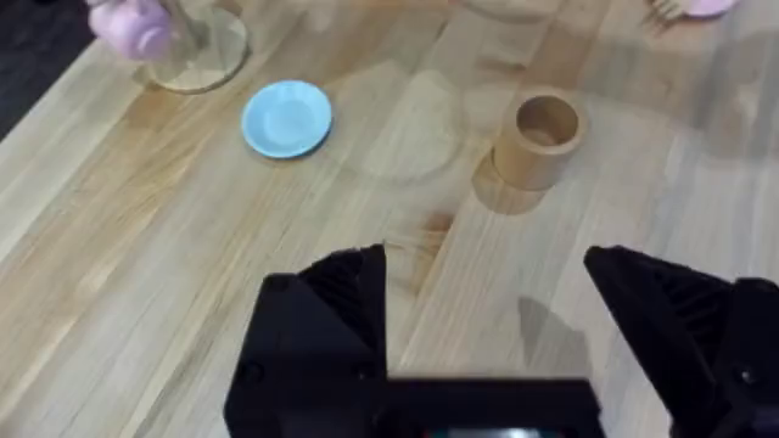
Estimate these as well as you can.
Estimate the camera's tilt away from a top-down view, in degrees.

22

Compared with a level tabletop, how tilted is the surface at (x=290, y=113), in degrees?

3

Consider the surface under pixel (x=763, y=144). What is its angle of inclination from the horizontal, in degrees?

0

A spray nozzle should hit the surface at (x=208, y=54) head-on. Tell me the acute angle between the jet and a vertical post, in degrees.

3

